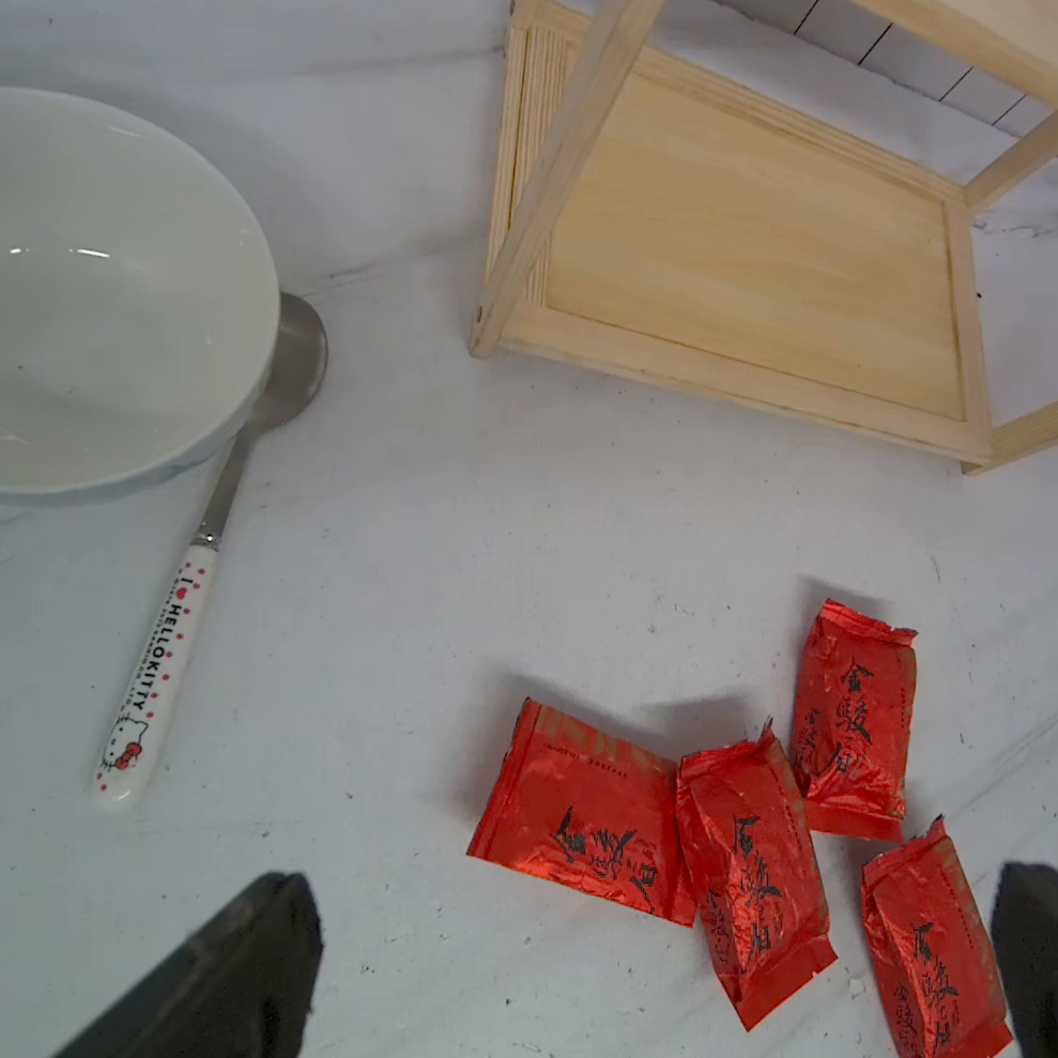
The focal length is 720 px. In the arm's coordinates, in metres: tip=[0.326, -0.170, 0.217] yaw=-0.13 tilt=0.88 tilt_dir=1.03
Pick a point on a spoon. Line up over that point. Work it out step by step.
Spoon: at (139, 734)
Spot straight below the gripper: (390, 795)
Error right in the image ≈ -0.082 m
Error up in the image ≈ 0.020 m
Image right, in the arm's axes = (cos(yaw), sin(yaw)) = (cos(-0.13), sin(-0.13)) = (0.992, -0.130)
Image up, in the arm's axes = (-sin(yaw), cos(yaw)) = (0.130, 0.992)
Move = error right · image right + error up · image up = -0.082 · (0.992, -0.130) + 0.020 · (0.130, 0.992) = (-0.079, 0.030) m
Goal = tip + move = (0.326, -0.170) + (-0.079, 0.030) = (0.247, -0.140) m
Distance to move = √((-0.079)² + 0.030²) = 0.085 m
Lined up before moving (within 0.02 m)? 0.085 ≥ 0.02, so no
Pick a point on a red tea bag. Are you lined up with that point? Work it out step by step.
Red tea bag: at (852, 716)
Spot straight below the gripper: (390, 795)
Error right in the image ≈ 0.192 m
Error up in the image ≈ 0.028 m
Image right, in the arm's axes = (cos(yaw), sin(yaw)) = (cos(-0.13), sin(-0.13)) = (0.992, -0.130)
Image up, in the arm's axes = (-sin(yaw), cos(yaw)) = (0.130, 0.992)
Move = error right · image right + error up · image up = 0.192 · (0.992, -0.130) + 0.028 · (0.130, 0.992) = (0.194, 0.003) m
Goal = tip + move = (0.326, -0.170) + (0.194, 0.003) = (0.520, -0.167) m
Distance to move = √(0.194² + 0.003²) = 0.194 m
Lined up (within 0.02 m)? 0.194 ≥ 0.02, so no
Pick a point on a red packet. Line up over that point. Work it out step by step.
Red packet: at (581, 823)
Spot straight below the gripper: (390, 795)
Error right in the image ≈ 0.066 m
Error up in the image ≈ -0.010 m
Image right, in the arm's axes = (cos(yaw), sin(yaw)) = (cos(-0.13), sin(-0.13)) = (0.992, -0.130)
Image up, in the arm's axes = (-sin(yaw), cos(yaw)) = (0.130, 0.992)
Move = error right · image right + error up · image up = 0.066 · (0.992, -0.130) + (-0.010) · (0.130, 0.992) = (0.064, -0.019) m
Goal = tip + move = (0.326, -0.170) + (0.064, -0.019) = (0.390, -0.189) m
Distance to move = √(0.064² + (-0.019)²) = 0.067 m
Lined up before moving (within 0.02 m)? 0.067 ≥ 0.02, so no
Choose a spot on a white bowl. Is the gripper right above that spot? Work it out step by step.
White bowl: at (17, 279)
Spot straight below the gripper: (390, 795)
Error right in the image ≈ -0.141 m
Error up in the image ≈ 0.157 m
Image right, in the arm's axes = (cos(yaw), sin(yaw)) = (cos(-0.13), sin(-0.13)) = (0.992, -0.130)
Image up, in the arm's axes = (-sin(yaw), cos(yaw)) = (0.130, 0.992)
Move = error right · image right + error up · image up = -0.141 · (0.992, -0.130) + 0.157 · (0.130, 0.992) = (-0.119, 0.174) m
Goal = tip + move = (0.326, -0.170) + (-0.119, 0.174) = (0.207, 0.004) m
Distance to move = √((-0.119)² + 0.174²) = 0.211 m
Lined up (within 0.02 m)? 0.211 ≥ 0.02, so no
